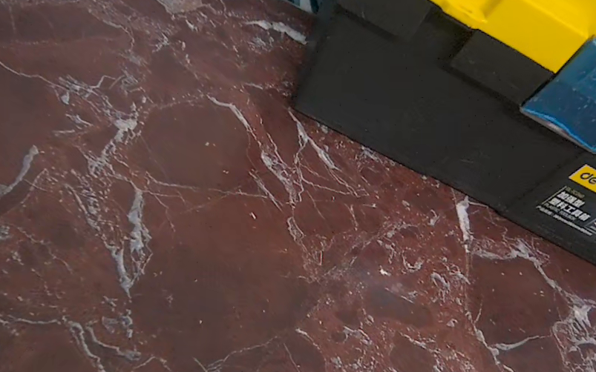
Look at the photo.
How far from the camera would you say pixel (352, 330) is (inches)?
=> Depth: 12.6 inches.
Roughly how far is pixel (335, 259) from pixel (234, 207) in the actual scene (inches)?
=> Estimated: 3.0 inches.
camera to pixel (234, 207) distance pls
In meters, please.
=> Roughly 0.333 meters from the viewpoint.
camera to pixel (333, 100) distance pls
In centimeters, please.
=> Approximately 38.3 centimeters.
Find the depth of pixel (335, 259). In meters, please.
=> 0.344 meters from the camera.
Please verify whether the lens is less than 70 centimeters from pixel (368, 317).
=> yep
